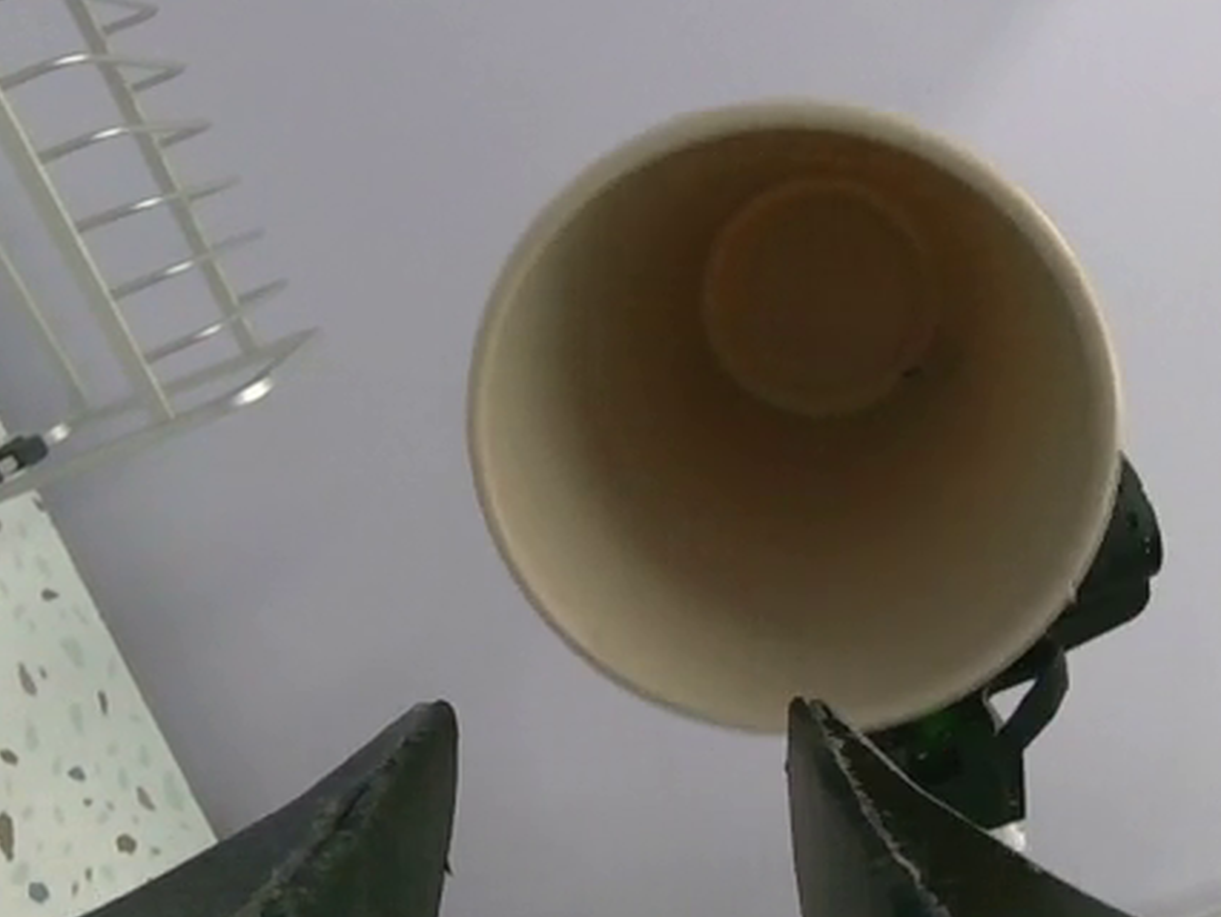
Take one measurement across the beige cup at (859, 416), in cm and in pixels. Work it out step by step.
Physical size ≈ 8.6 cm
Edges: (471, 416), (1116, 416)
Size in pixels = 1116 - 471 = 645 px
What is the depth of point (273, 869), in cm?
8.9
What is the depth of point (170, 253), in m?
0.759
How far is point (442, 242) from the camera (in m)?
0.769
